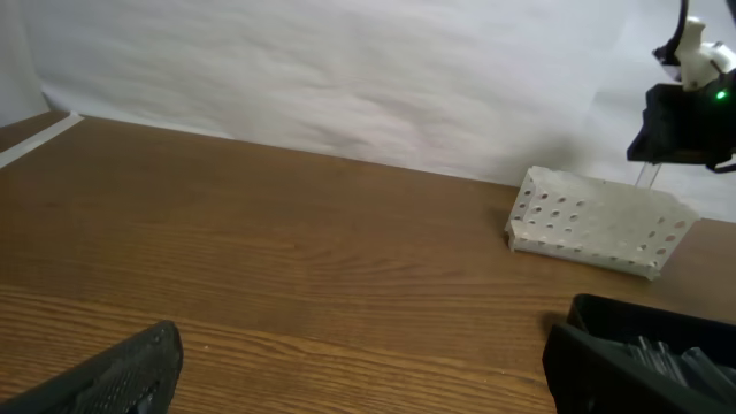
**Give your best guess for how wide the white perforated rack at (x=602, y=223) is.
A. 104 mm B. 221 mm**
A. 104 mm

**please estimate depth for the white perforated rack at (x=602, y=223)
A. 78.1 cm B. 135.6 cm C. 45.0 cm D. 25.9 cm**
C. 45.0 cm

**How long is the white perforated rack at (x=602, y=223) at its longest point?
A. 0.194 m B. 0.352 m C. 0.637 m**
A. 0.194 m

